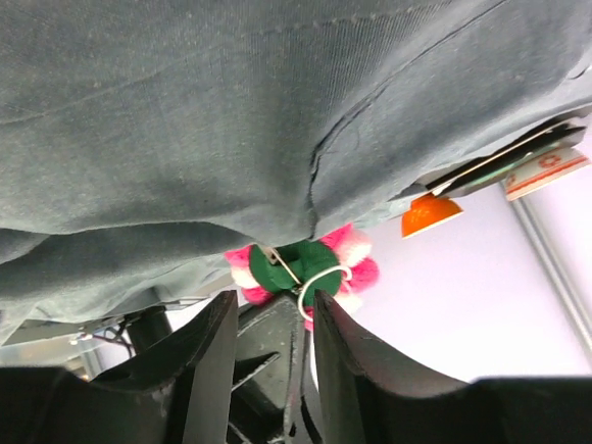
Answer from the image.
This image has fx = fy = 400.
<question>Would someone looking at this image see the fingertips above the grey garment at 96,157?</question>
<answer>no</answer>
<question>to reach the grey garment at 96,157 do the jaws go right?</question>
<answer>no</answer>
